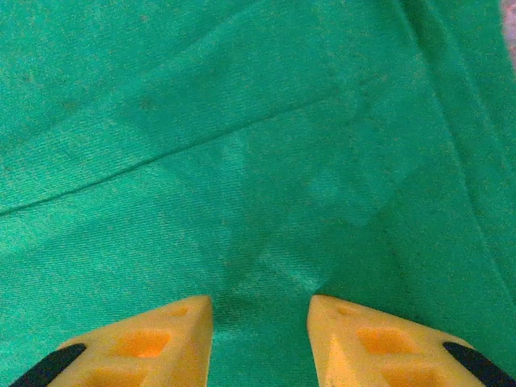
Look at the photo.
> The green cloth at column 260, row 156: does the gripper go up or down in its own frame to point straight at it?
up
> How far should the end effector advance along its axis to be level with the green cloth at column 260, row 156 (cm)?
about 0.8 cm
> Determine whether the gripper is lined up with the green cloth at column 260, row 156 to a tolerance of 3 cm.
no
